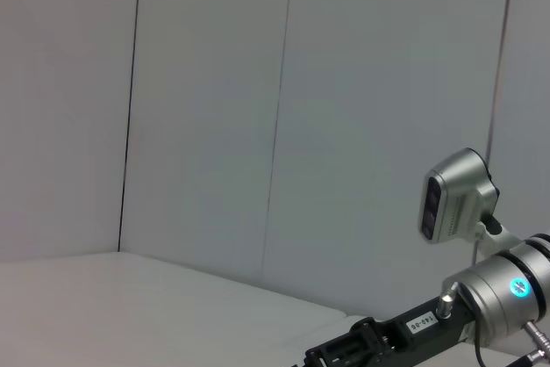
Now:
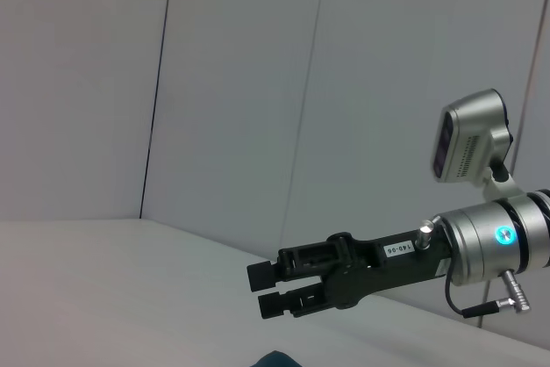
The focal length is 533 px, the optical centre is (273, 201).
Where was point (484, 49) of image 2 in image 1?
[449, 67]
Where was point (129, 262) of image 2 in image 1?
[108, 299]
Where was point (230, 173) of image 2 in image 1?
[207, 199]
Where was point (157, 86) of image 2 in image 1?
[128, 115]
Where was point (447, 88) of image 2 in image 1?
[416, 106]
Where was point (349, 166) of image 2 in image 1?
[325, 187]
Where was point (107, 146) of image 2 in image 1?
[80, 178]
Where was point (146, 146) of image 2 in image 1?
[120, 176]
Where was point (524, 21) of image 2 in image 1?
[486, 39]
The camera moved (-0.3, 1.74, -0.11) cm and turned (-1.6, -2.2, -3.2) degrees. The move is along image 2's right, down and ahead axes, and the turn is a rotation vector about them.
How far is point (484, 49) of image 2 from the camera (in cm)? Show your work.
In image 1: (449, 67)
Lens distortion: small
Corrected for the turn = (449, 67) rotated by (1.6, 2.2, 3.2) degrees = (481, 60)
Parallax in y = 60 - 49 = 11 px
Pixels from centre = 60 - 201 = -141 px
Depth = (focal length · move down - pixels from centre · move ahead) / parallax = (533 · 1.74 - (-141) · (-0.11)) / 11 = (927.42 - 15.51) / 11 = 911.91 / 11 = 82.9 cm
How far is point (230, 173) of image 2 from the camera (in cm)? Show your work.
In image 1: (207, 199)
Lens distortion: small
Corrected for the turn = (207, 199) rotated by (1.6, 2.2, 3.2) degrees = (228, 181)
Parallax in y = 181 - 173 = 8 px, too small to triangulate
Estimated depth ≈ 112.0 cm
